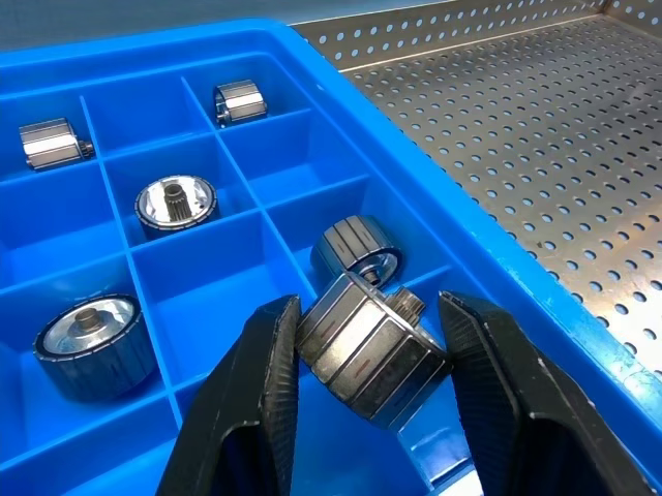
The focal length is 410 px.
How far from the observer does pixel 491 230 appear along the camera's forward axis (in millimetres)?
132

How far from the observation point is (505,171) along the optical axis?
0.311 meters

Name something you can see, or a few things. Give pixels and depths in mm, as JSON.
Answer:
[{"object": "faceted roller", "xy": [362, 351], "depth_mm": 90}]

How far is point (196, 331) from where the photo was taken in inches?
6.61

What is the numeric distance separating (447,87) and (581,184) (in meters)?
0.155

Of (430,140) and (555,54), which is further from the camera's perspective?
(555,54)

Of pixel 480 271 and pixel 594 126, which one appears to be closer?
pixel 480 271

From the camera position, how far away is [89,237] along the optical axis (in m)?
0.186

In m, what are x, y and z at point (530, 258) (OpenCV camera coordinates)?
(0.061, 0.002, 0.125)

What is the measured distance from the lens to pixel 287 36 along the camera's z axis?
0.207 m

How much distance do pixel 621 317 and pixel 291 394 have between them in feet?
0.737

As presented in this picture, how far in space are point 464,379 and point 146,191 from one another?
0.488ft

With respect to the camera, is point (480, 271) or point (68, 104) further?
point (68, 104)

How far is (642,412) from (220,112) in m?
0.208

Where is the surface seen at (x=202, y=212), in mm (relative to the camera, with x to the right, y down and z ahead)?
(-55, -17, 174)

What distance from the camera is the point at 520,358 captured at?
0.236 feet

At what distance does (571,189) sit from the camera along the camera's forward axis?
30.1cm

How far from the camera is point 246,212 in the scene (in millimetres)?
162
